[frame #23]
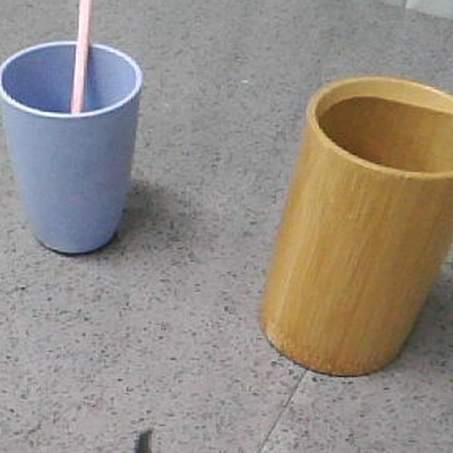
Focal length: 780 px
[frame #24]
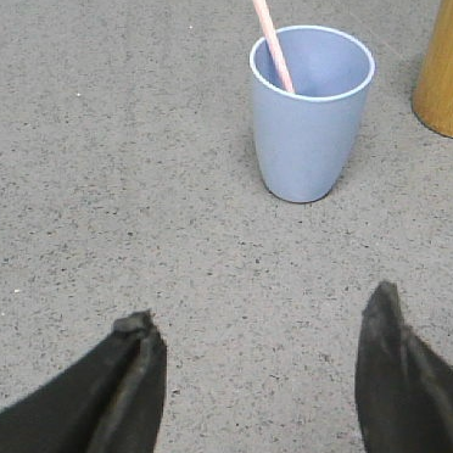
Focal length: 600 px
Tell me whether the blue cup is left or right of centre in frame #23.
left

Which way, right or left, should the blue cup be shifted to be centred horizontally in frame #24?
left

